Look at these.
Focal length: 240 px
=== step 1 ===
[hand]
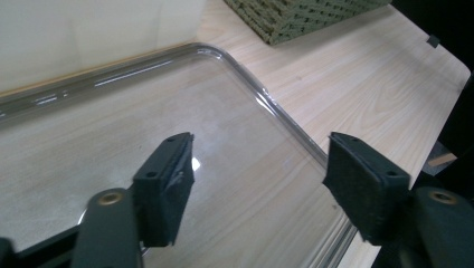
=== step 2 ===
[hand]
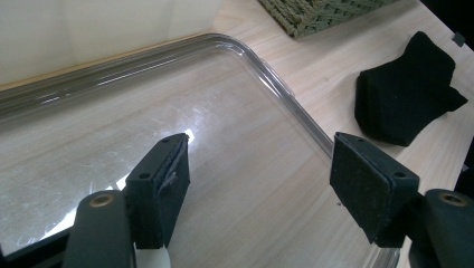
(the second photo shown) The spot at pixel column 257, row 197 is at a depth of 14.5 cm.
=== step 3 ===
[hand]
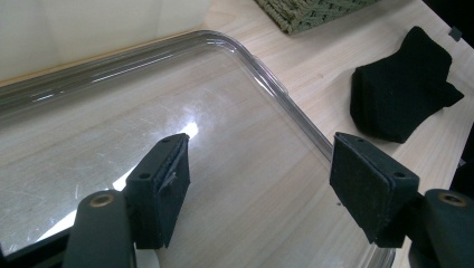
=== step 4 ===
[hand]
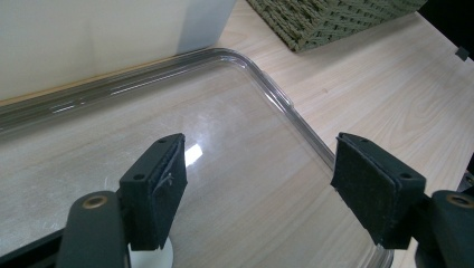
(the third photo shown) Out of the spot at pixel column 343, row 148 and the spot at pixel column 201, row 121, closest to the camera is the spot at pixel column 343, row 148.
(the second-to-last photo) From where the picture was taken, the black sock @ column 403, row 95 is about 25.0 cm away.
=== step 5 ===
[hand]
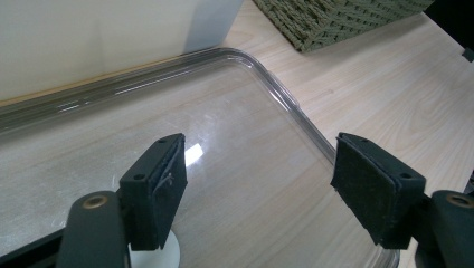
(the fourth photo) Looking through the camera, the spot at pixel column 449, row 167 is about 25.0 cm away.
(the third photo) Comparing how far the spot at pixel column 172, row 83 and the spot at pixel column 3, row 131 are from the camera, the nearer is the spot at pixel column 3, row 131.
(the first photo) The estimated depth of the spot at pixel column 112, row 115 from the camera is 16.3 cm.
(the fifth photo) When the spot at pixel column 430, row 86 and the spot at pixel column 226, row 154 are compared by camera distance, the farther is the spot at pixel column 430, row 86.
